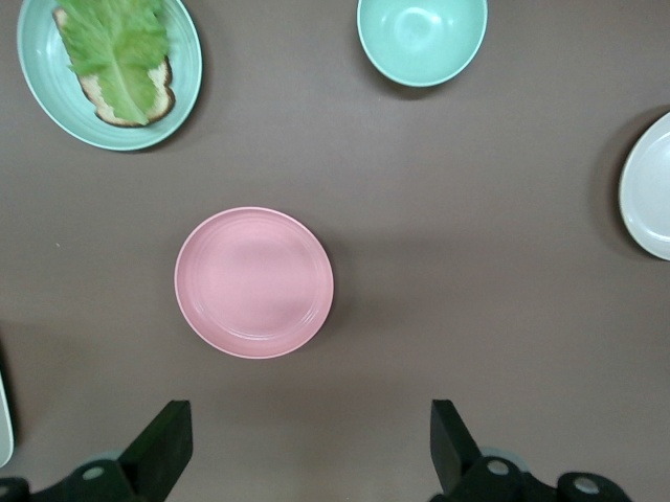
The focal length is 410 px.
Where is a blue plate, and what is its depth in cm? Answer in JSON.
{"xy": [43, 56], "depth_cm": 45.7}
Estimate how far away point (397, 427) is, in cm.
57.8
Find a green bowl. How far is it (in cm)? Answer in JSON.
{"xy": [420, 42], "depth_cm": 45.8}
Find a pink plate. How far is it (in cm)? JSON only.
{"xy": [252, 272], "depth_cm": 52.4}
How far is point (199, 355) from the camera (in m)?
0.552
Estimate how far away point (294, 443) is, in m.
0.583
